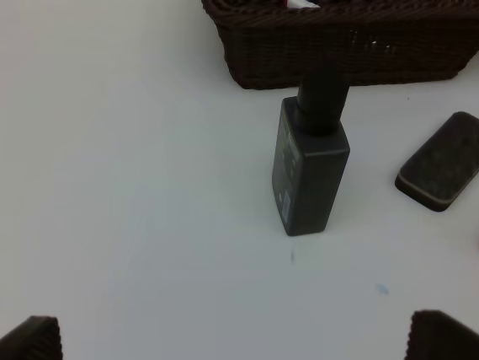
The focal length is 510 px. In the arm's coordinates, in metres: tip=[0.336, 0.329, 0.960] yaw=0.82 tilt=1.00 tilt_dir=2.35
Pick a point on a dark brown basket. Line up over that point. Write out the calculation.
Dark brown basket: pixel (382, 41)
Going straight down, the gripper lands: below the image
Offset right in the image ≈ 0.158 m
Offset up in the image ≈ 0.339 m
Image right, in the arm's axes = (cos(yaw), sin(yaw)) = (cos(0.82), sin(0.82)) = (0.682, 0.731)
Image up, in the arm's axes = (-sin(yaw), cos(yaw)) = (-0.731, 0.682)
Move = offset right × image right + offset up × image up = 0.158 × (0.682, 0.731) + 0.339 × (-0.731, 0.682) = (-0.140, 0.347) m
Goal = tip + move = (0.336, 0.329) + (-0.140, 0.347) = (0.196, 0.676) m
Length of the move = √((-0.140)² + 0.347²) = 0.374 m
Lined up before the move (within 0.02 m)? 0.374 ≥ 0.02, so no
